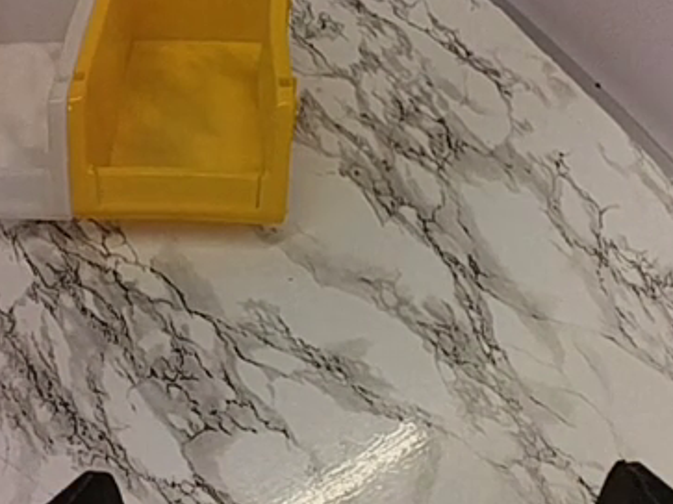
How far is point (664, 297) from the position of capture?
39.2cm

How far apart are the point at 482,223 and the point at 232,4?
0.742 feet

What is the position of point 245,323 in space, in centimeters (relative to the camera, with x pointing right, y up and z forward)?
(-5.0, -3.9, 35.0)

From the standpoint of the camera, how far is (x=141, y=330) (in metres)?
0.338

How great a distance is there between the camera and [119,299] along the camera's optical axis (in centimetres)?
34.5

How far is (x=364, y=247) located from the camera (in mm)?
383

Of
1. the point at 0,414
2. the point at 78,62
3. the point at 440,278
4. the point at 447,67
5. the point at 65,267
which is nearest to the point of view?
the point at 0,414

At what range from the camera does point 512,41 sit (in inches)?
19.49

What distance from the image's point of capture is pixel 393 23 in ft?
1.592

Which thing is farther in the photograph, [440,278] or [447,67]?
[447,67]

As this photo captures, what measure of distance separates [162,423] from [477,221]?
227 mm

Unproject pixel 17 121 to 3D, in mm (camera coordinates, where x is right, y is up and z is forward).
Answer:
(-217, 84, 391)

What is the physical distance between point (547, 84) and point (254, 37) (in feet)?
0.759

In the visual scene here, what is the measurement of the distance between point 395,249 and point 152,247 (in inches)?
5.68

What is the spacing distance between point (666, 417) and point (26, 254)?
397 mm

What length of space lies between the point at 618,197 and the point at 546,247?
8.1 cm

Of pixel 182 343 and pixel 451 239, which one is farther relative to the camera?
pixel 451 239

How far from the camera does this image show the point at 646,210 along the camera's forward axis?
16.80 inches

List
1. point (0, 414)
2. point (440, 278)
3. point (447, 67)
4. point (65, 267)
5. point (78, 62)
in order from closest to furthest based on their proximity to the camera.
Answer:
point (0, 414)
point (78, 62)
point (65, 267)
point (440, 278)
point (447, 67)

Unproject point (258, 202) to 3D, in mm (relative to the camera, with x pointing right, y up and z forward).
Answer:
(-42, 26, 346)

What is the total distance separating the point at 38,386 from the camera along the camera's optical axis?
31.4cm

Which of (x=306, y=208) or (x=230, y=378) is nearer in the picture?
(x=230, y=378)

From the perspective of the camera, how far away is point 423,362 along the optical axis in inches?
13.84
